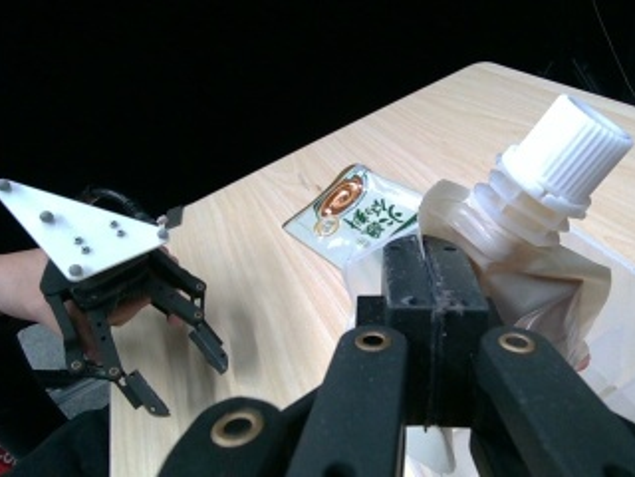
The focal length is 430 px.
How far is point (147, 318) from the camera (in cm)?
42.7
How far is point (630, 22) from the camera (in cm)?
125.2
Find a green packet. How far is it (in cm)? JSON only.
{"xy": [358, 213], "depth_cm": 44.9}
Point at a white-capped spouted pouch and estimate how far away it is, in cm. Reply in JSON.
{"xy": [526, 229], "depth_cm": 10.1}
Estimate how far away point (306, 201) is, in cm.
50.8
